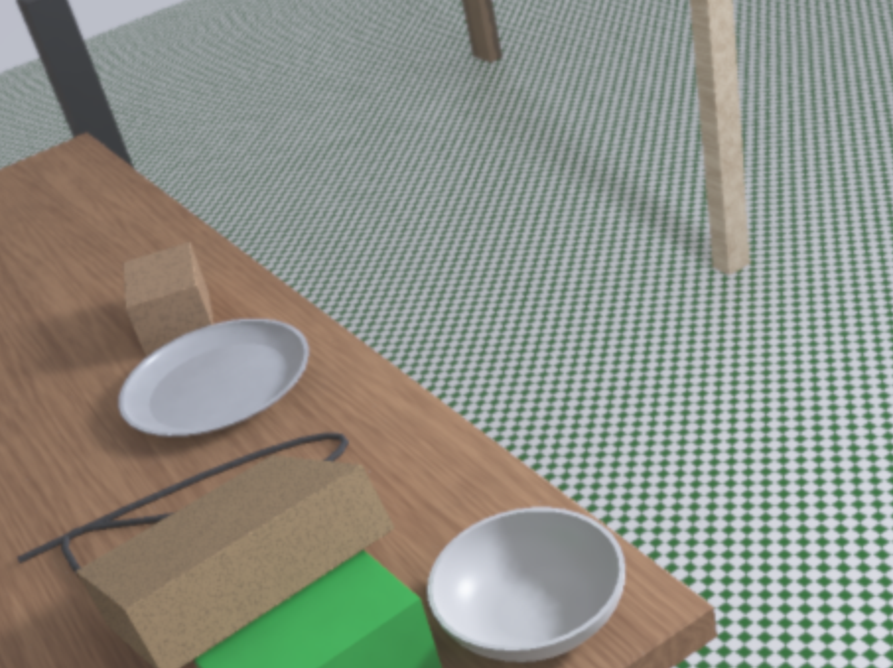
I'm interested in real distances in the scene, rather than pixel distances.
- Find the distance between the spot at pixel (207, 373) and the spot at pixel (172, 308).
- 7.8 centimeters
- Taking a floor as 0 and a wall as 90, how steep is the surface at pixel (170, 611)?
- 64 deg
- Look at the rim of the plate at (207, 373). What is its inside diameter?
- 16.0 centimeters
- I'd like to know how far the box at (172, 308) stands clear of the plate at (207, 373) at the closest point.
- 0.6 centimeters
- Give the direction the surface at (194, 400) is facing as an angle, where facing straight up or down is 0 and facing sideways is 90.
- 0 deg
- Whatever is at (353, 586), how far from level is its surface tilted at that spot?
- 0 deg
